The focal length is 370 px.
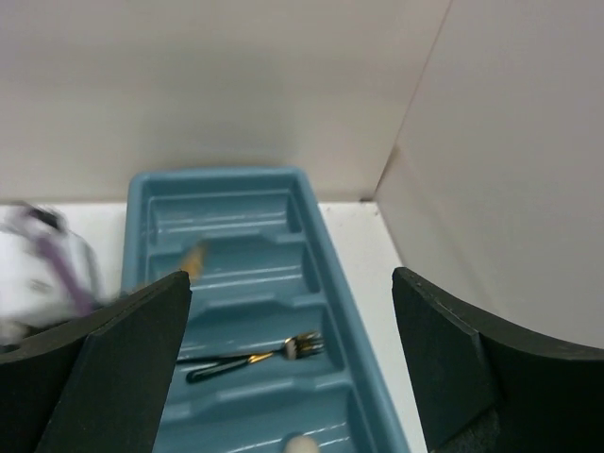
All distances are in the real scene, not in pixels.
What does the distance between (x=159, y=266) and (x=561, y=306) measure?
20.45 inches

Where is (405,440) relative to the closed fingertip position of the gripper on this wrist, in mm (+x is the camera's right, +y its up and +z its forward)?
(115, -210, 251)

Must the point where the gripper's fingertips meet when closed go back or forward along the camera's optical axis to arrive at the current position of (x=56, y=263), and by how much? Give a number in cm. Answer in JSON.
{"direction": "forward", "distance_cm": 4.4}

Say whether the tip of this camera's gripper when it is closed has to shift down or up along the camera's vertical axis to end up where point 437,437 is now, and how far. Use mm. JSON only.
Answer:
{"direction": "down", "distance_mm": 38}

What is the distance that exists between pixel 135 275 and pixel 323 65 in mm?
405

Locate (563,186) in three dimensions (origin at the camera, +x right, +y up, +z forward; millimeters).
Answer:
(272, 45, 386)

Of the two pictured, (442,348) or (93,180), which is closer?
(442,348)

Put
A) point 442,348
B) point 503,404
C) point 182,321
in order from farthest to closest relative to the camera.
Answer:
point 182,321 → point 442,348 → point 503,404

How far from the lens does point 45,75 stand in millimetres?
497

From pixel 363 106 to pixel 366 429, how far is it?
487mm

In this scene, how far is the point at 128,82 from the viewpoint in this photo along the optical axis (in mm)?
528

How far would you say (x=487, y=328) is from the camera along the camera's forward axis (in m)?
0.083

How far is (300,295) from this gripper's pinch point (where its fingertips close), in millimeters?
409

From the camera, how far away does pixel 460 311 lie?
95 millimetres

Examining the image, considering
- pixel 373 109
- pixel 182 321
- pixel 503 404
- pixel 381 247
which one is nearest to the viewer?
pixel 503 404

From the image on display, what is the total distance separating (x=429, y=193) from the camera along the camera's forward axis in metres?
0.616

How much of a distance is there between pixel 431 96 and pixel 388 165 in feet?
0.588

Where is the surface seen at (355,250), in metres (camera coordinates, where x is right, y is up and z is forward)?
(0.096, -0.040, 0.697)

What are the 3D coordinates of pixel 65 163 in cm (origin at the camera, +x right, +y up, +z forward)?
(-39.2, 10.7, 60.6)

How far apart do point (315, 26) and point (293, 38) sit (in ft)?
0.111

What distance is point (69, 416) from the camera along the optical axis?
0.073 m

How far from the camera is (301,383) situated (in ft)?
1.468

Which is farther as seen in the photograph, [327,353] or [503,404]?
[327,353]

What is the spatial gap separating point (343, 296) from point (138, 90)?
1.374 ft

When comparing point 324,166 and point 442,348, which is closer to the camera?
point 442,348

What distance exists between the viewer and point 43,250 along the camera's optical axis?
0.625 feet

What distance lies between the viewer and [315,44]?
0.538m
